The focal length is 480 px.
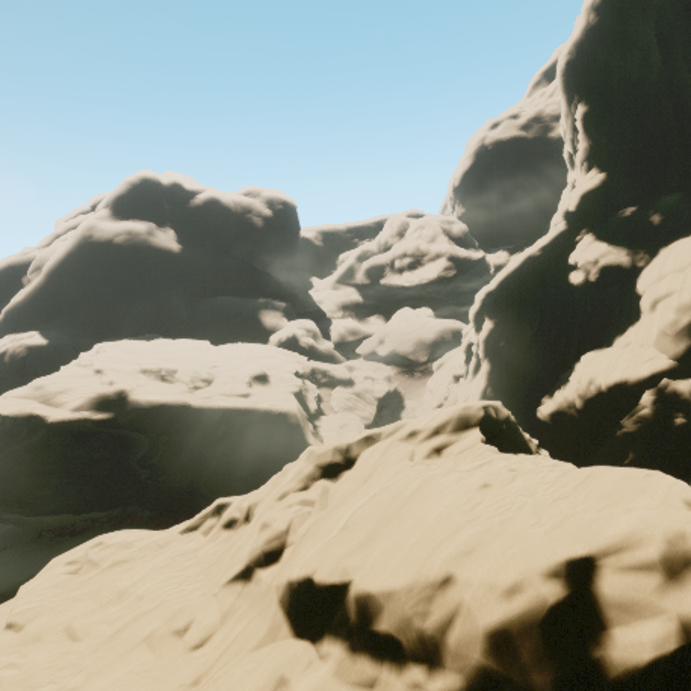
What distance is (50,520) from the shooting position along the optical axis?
46486mm

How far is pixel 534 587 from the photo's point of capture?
23.4 ft

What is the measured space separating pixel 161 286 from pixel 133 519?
37.7 m

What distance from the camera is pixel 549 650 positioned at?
6714 millimetres

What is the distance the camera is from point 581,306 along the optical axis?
36294 millimetres

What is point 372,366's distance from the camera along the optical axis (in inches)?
2604

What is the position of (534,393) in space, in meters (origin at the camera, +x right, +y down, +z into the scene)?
(14.60, 3.79, 35.90)

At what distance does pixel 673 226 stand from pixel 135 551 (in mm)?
38067

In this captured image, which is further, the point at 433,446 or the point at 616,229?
the point at 616,229

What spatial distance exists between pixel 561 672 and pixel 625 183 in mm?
38970

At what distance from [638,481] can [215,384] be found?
136 feet

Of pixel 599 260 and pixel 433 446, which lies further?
pixel 599 260

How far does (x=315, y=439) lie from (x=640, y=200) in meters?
32.7

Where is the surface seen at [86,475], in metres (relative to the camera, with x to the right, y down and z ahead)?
(-20.34, 10.48, 39.97)

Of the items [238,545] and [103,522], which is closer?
[238,545]

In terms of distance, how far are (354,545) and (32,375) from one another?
62784 millimetres

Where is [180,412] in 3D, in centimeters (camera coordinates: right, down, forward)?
(-1370, 575, 4195)

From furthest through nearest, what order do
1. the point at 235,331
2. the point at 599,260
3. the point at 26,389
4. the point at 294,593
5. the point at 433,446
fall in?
the point at 235,331, the point at 26,389, the point at 599,260, the point at 433,446, the point at 294,593

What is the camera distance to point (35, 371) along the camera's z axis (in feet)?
202

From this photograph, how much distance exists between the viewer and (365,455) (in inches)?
587

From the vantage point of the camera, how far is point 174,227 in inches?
3281

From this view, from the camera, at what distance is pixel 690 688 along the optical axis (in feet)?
19.8

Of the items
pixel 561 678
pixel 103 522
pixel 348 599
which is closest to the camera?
pixel 561 678
